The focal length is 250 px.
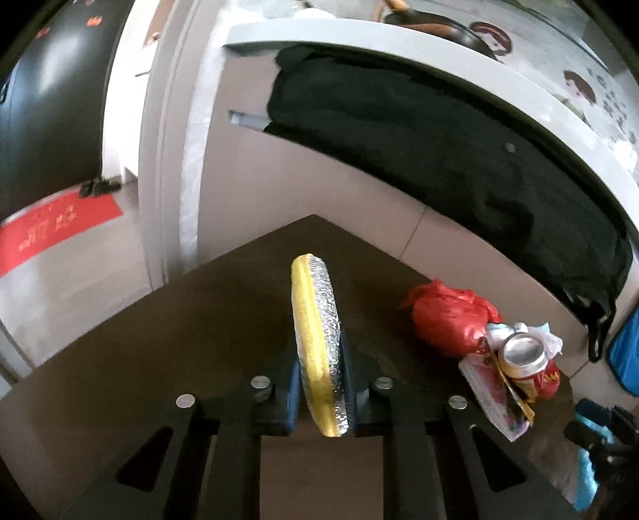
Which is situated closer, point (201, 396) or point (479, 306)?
point (201, 396)

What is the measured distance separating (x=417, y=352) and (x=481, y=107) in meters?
0.31

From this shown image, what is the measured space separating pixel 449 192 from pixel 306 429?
0.30m

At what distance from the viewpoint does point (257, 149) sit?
1.380ft

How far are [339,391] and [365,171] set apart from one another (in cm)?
31.9

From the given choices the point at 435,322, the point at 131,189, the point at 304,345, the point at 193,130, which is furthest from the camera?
the point at 131,189

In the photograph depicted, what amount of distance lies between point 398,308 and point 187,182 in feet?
1.75

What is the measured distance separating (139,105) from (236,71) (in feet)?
3.53

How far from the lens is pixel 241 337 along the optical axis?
18.2cm

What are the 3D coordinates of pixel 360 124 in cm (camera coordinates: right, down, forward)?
(5.6, -20.5, 30.0)

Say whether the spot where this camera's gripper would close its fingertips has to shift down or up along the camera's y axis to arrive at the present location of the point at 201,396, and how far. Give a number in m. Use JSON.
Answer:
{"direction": "down", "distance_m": 0.048}

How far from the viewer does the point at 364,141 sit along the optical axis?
307 millimetres

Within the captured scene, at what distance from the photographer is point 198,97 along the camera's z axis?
0.38 m

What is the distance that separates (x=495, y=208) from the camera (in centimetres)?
24.7

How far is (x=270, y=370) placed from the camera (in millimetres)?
86

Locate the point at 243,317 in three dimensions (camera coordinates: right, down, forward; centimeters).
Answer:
(-6.4, 3.9, 19.8)

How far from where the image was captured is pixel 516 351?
17.7cm

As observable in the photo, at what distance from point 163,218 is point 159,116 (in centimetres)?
24.5

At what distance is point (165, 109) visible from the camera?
0.34 metres

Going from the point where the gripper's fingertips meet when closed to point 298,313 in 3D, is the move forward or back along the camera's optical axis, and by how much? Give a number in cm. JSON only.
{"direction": "back", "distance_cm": 2.6}

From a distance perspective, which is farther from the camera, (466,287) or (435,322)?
(466,287)

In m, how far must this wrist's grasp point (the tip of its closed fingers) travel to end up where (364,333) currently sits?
0.10

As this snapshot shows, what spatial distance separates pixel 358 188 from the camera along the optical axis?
14.05 inches

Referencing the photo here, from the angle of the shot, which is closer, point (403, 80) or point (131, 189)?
point (403, 80)

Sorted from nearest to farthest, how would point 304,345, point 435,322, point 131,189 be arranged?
1. point 304,345
2. point 435,322
3. point 131,189

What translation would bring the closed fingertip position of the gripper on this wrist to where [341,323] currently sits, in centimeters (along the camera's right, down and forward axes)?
(2.0, 1.5, 9.5)

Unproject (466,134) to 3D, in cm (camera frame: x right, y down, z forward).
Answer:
(18.3, -17.0, 23.4)
